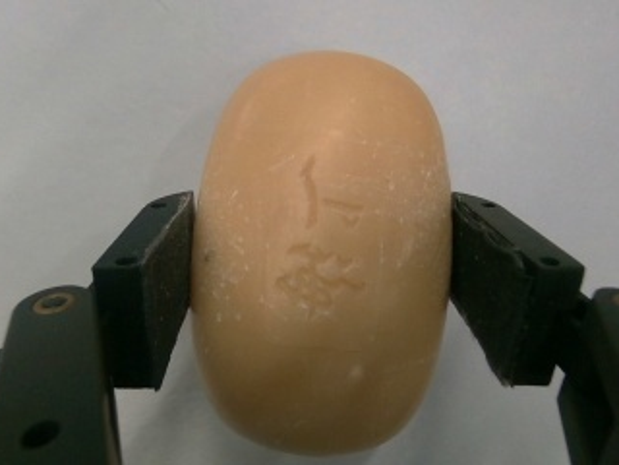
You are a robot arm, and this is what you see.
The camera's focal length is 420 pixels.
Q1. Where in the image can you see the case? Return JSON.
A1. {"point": null}

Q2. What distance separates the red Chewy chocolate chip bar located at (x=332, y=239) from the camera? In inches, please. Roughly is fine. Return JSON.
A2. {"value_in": null}

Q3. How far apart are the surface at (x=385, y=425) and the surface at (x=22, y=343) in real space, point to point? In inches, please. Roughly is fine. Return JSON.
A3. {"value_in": 3}

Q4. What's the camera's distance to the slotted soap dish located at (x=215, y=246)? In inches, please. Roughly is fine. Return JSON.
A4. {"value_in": null}

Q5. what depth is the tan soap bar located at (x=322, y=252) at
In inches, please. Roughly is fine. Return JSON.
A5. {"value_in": 3}

